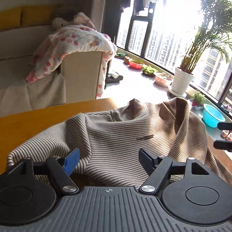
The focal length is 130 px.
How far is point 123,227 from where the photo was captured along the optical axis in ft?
0.121

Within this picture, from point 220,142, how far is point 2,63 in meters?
1.257

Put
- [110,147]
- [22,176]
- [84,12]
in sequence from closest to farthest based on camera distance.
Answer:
[22,176] → [110,147] → [84,12]

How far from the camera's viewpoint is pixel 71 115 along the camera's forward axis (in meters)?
0.308

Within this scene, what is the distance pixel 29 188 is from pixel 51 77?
0.694m

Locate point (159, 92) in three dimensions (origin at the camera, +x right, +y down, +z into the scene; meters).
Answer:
(0.658, -0.360, 1.933)

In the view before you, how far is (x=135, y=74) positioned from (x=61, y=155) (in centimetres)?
234.7

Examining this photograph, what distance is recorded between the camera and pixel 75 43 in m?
0.556

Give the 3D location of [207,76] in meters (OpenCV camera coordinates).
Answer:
(1.453, -0.628, 1.699)

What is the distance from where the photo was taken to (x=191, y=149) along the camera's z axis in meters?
0.249

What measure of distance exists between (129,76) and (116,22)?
1.139 meters

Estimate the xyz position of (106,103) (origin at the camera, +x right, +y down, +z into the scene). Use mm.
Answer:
(-26, -36, 378)

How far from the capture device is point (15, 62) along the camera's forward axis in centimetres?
73.3

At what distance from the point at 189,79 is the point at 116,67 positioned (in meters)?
1.390

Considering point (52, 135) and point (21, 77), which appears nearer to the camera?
point (52, 135)

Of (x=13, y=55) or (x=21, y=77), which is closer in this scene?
(x=21, y=77)

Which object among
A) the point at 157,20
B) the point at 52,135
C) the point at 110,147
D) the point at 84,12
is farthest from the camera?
the point at 157,20

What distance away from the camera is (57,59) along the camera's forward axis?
22.00 inches

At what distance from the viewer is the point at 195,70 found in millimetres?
1836

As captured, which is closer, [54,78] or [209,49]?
[54,78]

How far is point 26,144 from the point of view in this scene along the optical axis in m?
0.141

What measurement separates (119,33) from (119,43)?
31.6 cm

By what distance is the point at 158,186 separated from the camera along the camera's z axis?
6.3cm
